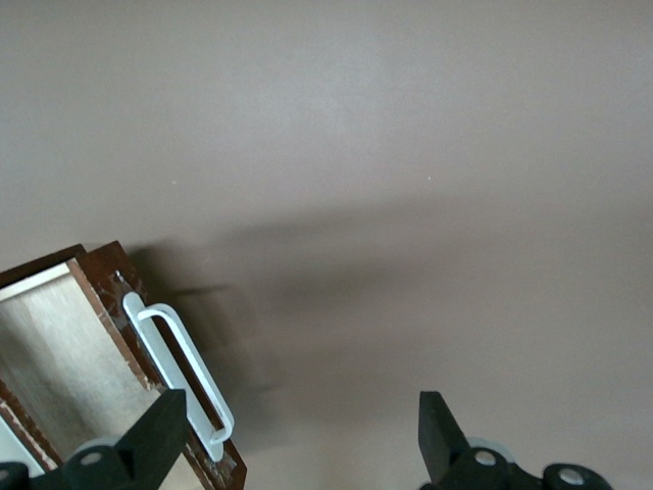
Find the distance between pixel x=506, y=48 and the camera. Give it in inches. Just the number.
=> 18.6
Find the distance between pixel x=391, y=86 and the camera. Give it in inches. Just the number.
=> 19.0
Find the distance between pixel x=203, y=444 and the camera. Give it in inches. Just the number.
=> 16.8
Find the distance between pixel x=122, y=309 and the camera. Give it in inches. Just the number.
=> 15.3
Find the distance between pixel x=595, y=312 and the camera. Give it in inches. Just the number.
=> 22.5
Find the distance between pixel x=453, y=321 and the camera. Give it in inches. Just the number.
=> 22.6
